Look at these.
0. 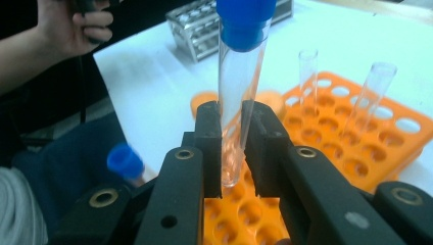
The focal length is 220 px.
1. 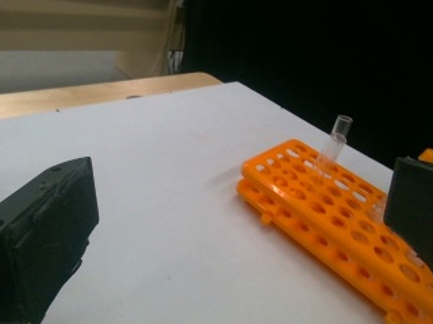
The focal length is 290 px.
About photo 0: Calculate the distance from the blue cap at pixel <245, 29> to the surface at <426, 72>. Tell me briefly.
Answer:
Estimated: 35.9 cm.
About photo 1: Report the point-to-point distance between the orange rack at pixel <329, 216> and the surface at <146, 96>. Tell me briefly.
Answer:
That's roughly 35.0 cm.
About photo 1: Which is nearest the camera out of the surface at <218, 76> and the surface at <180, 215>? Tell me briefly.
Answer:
The surface at <180, 215>.
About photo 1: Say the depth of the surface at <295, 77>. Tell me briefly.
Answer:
About 124.8 cm from the camera.
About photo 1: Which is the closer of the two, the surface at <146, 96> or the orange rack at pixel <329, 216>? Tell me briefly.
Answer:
The orange rack at pixel <329, 216> is the nearer one.
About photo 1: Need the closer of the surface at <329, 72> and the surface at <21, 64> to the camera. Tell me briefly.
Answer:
The surface at <329, 72> is closest.
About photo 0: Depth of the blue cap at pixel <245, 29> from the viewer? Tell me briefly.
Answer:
Roughly 5.5 cm from the viewpoint.
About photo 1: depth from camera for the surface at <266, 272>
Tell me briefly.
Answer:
I'd say 27.2 cm.
